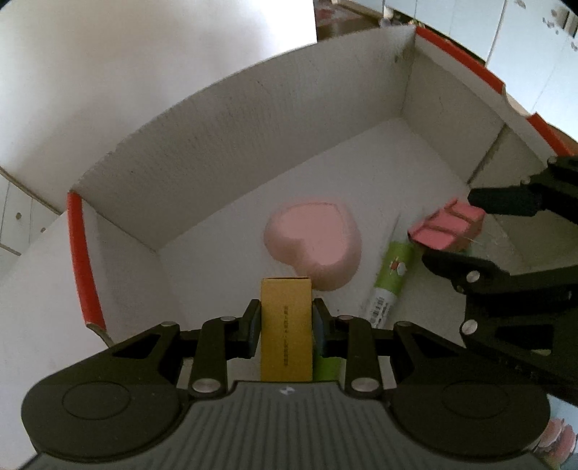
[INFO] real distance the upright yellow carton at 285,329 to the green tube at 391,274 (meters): 0.079
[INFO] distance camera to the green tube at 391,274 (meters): 0.169
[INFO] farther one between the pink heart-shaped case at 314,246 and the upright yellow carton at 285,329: pink heart-shaped case
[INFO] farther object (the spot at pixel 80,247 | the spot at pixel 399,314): spot at pixel 399,314
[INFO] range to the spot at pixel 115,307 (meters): 0.110
